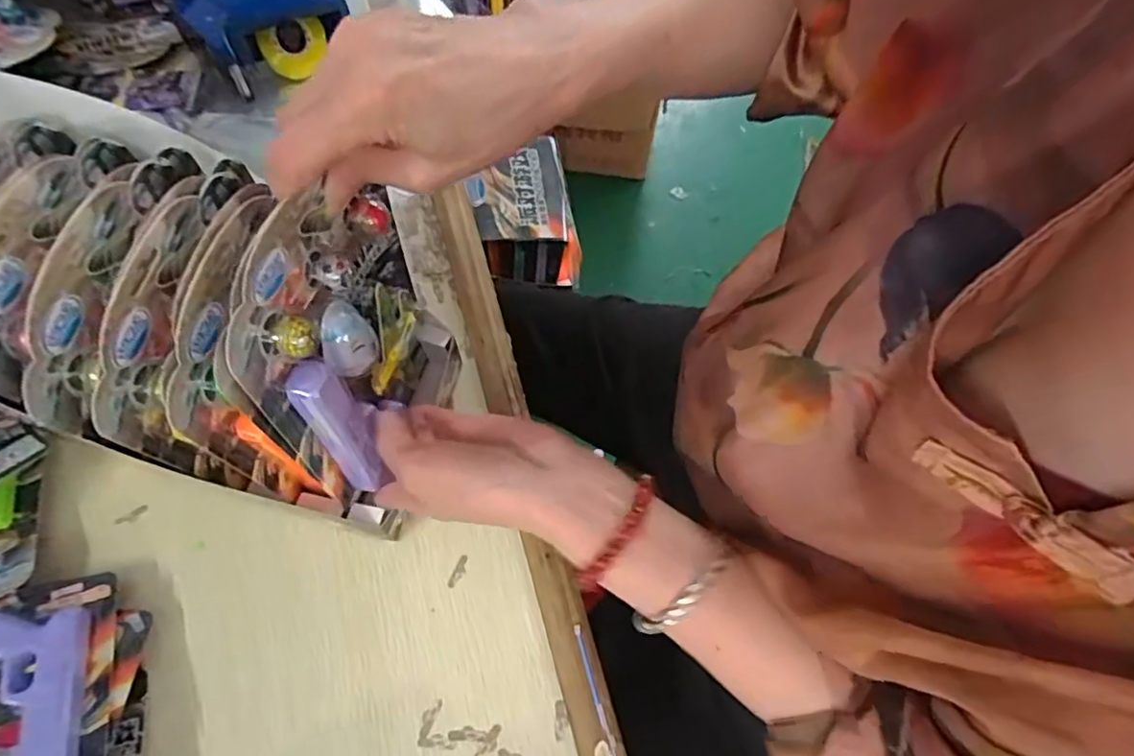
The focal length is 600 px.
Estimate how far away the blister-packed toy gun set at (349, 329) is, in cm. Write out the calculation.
Edge pixels: (289, 198), (441, 403)
Actual span ≈ 14.7 cm
Span in the image = √((441 − 289)² + (403 − 198)²) = 255 px
Depth = focal length × actual span ÷ span in the image = 600 × 14.7 ÷ 255 = 34.6 cm
